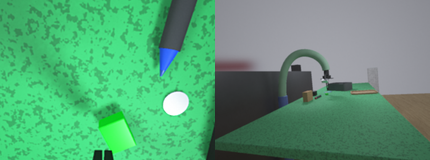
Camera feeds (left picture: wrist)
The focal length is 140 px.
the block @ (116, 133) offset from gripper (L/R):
right 12 mm
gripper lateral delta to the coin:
right 72 mm
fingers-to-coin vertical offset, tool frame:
up 29 mm
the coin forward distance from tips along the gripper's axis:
38 mm
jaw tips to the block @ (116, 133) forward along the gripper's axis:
23 mm
